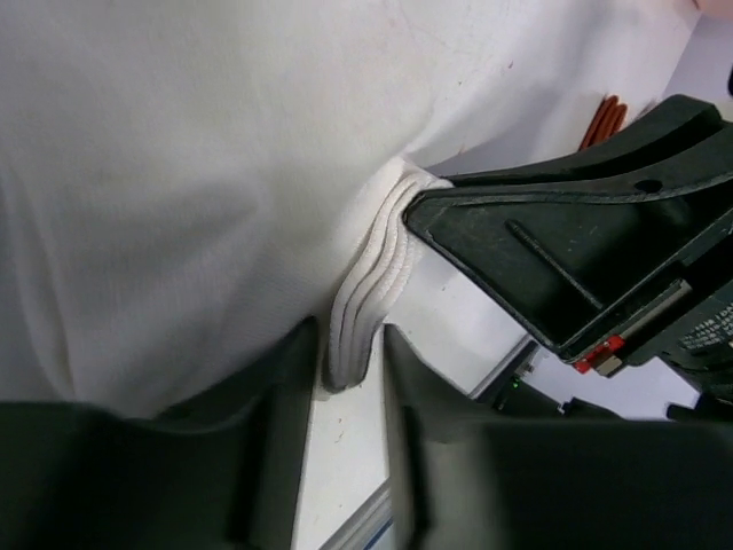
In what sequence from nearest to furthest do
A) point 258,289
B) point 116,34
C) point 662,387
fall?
point 116,34
point 258,289
point 662,387

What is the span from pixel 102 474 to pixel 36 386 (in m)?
0.066

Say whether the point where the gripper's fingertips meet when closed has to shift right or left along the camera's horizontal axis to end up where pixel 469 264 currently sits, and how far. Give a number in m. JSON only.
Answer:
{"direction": "right", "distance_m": 0.043}

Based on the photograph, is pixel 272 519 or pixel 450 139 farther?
pixel 450 139

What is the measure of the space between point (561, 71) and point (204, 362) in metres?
0.226

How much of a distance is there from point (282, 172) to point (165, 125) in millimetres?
33

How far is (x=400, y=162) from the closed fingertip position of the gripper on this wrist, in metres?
0.059

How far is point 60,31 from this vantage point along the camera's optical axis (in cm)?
6.5

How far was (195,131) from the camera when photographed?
88 millimetres

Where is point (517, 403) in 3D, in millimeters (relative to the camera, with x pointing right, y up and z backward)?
(166, -137, -486)

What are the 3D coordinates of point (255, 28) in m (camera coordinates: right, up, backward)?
(-0.022, 0.050, -0.088)

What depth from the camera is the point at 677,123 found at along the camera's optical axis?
16.1 centimetres

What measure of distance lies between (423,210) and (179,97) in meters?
0.086

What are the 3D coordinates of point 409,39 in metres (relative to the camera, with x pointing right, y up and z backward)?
(0.013, 0.068, -0.126)

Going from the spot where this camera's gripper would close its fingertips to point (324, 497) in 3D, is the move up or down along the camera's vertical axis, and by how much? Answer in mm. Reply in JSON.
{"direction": "down", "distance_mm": 104}

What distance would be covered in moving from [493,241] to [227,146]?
0.315ft

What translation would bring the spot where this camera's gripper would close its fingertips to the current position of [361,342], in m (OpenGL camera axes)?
(0.005, -0.006, -0.013)

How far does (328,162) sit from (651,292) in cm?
12.0

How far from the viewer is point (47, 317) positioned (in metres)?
0.082

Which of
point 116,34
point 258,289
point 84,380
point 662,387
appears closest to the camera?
point 116,34

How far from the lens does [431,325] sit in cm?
25.3

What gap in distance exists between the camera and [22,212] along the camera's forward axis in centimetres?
7.2

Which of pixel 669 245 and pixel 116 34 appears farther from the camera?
pixel 669 245

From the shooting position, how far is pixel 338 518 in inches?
11.20

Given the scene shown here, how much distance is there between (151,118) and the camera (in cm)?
8.1

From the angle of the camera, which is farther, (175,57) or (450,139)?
(450,139)

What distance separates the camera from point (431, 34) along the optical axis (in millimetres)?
133
